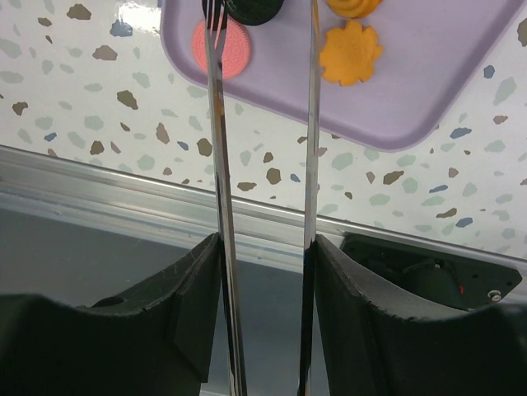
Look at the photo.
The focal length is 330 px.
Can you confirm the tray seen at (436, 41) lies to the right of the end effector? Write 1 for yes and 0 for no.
1
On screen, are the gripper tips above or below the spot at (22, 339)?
In the picture, the gripper tips are above the spot at (22, 339).
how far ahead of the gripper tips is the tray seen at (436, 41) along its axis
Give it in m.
Looking down the gripper's axis, the fingertips are behind the tray seen at (436, 41) by 0.150 metres.
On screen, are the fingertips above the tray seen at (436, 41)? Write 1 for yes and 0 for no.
0.
